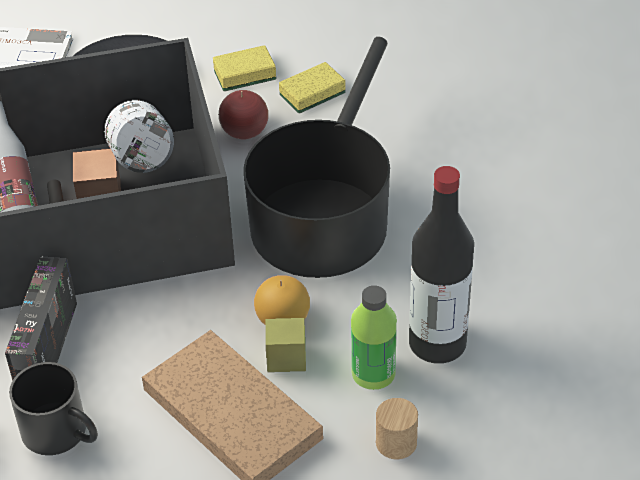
In the real world, how long is the mug @ (48, 395)? Tell me briefly.
The longest measurement of the mug @ (48, 395) is around 0.4 feet.
I'm curious how long the sponge @ (312, 87) is. Tell me briefly.
The physical length of the sponge @ (312, 87) comes to roughly 0.3 feet.
What's the minimum gripper opening that fits around the mug @ (48, 395)? Tell me briefly.
To fit around the mug @ (48, 395), the fingers should spread 0.3 feet.
As seen in the photo, which lies farther from the camera: the sponge @ (312, 87) or the box @ (232, 408)? Tell me briefly.
Depth comparison of the sponge @ (312, 87) and the box @ (232, 408): the farther is the sponge.
Now find how far the cube @ (95, 173) is from the sponge @ (312, 87). Tell me briefly.
The Euclidean distance from the sponge @ (312, 87) to the cube @ (95, 173) measures 1.2 feet.
